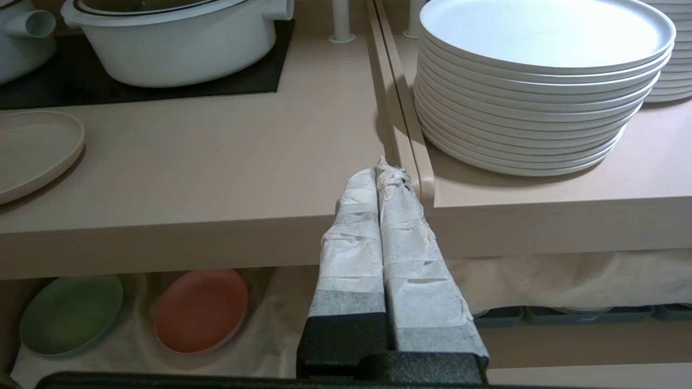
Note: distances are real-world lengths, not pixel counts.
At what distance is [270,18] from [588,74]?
493 millimetres

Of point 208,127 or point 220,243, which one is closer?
point 220,243

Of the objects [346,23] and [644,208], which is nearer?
[644,208]

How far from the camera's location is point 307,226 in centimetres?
35.6

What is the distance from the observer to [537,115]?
0.308 meters

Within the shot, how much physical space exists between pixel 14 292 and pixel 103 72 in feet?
1.628

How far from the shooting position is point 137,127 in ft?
1.588

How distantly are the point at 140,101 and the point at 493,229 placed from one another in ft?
1.786

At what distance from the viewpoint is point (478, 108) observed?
1.087 feet

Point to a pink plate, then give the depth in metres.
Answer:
(200,309), 0.734 metres

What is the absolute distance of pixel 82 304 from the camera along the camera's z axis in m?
0.750

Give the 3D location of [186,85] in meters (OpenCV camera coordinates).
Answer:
(-0.260, -0.179, 0.555)

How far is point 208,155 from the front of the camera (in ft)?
1.407

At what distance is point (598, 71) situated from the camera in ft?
0.926

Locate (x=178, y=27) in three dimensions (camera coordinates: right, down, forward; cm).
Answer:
(-24.4, -24.3, 49.4)

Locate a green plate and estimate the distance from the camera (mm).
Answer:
[70, 313], 736 mm

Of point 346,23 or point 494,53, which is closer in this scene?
point 494,53

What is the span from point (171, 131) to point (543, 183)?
0.471 meters

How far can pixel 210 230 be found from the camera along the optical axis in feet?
1.162
